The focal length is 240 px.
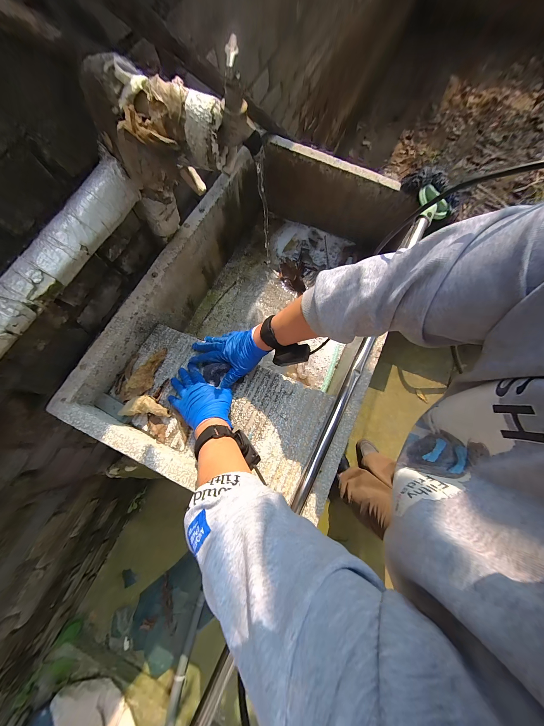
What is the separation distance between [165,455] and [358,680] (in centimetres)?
38.9

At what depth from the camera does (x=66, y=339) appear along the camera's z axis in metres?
0.474

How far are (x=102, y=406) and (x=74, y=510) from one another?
444mm

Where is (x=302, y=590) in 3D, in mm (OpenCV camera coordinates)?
(19, 142, 149)

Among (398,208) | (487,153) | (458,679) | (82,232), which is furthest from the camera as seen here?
(487,153)

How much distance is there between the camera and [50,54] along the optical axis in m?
0.286

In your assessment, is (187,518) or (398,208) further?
(398,208)

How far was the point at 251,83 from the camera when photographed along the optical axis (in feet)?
2.246

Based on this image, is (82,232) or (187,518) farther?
(82,232)

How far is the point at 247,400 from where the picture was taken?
48.5cm

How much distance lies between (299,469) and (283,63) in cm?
122.7

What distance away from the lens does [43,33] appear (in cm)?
26.9

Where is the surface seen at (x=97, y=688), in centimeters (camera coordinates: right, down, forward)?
(-61.4, 114.1, 83.2)

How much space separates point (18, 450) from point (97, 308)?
1.039 feet

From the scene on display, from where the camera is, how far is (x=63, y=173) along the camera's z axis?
1.197ft

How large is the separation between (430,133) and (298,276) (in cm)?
219.3

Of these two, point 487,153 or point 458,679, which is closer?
point 458,679

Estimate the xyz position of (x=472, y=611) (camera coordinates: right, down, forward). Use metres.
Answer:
(0.092, 0.114, 0.109)

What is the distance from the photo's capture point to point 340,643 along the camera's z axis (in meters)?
0.123

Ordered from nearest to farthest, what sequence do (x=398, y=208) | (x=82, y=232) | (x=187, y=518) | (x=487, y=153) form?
(x=187, y=518) < (x=82, y=232) < (x=398, y=208) < (x=487, y=153)

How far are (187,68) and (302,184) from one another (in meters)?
0.379

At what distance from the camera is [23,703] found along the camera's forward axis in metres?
0.806

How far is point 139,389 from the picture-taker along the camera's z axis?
50.7 cm
